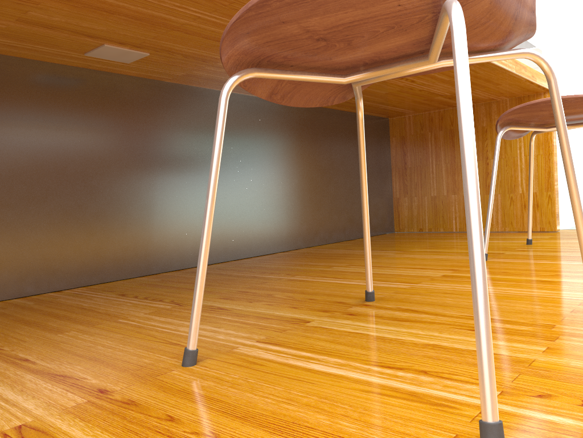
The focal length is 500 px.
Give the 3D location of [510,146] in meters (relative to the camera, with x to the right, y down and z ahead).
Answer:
(0.91, -0.30, 2.10)

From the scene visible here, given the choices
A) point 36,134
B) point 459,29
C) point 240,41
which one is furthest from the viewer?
point 36,134

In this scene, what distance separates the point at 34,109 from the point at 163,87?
384 mm

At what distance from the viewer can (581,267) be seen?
114cm

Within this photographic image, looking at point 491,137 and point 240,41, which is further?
point 491,137

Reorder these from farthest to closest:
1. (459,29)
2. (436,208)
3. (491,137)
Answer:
(436,208) > (491,137) > (459,29)

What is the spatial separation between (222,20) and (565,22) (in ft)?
28.8

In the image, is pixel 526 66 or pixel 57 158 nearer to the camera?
pixel 57 158

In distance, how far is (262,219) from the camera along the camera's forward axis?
1.78 metres

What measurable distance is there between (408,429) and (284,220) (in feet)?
4.84

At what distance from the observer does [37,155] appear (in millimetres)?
1205

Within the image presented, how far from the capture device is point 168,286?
1.21 meters

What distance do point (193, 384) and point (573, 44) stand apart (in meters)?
2.13

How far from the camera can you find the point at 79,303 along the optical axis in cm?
106

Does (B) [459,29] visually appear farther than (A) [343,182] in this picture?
No

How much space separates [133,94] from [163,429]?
3.78 ft

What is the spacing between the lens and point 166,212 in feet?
4.85

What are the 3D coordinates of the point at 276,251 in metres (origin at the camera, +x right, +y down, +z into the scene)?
(-0.05, 0.12, 1.84)

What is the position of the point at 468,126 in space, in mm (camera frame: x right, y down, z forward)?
(142, -73, 404)

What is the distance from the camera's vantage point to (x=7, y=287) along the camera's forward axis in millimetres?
1148

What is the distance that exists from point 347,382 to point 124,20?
822mm

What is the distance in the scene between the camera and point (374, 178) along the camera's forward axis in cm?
235

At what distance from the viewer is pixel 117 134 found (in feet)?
4.48
